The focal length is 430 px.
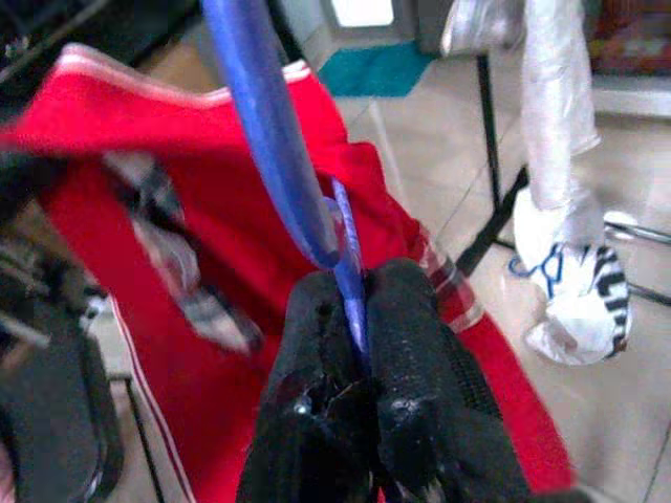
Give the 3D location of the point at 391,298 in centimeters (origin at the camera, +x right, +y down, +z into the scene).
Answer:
(1.0, 0.9, 7.5)

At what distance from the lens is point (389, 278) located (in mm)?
81

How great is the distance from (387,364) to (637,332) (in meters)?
0.986

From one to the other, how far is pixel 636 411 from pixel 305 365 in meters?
0.940

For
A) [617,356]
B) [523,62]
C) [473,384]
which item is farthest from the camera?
[617,356]

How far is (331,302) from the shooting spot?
76 mm

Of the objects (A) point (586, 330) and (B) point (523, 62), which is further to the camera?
(A) point (586, 330)

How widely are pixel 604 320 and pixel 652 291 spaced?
0.412ft

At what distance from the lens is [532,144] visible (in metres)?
0.561

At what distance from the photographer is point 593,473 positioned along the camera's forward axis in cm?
73.8

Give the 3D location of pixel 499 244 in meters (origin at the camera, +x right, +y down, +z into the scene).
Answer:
(0.404, 0.000, 1.045)

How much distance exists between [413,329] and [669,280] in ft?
3.480

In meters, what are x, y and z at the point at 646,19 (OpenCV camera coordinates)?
(0.637, -0.463, 0.872)

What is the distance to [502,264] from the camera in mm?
1005

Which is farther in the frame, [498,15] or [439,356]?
[498,15]

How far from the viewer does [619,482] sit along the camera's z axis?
0.724 meters

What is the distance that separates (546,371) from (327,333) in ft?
2.997

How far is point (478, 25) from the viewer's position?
1.747 ft

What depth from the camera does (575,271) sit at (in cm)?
92.5

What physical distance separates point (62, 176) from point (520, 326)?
90.4 cm

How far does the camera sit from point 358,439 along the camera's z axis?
0.060 meters

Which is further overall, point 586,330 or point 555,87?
point 586,330

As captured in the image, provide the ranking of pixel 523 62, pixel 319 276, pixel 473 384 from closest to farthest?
pixel 473 384
pixel 319 276
pixel 523 62
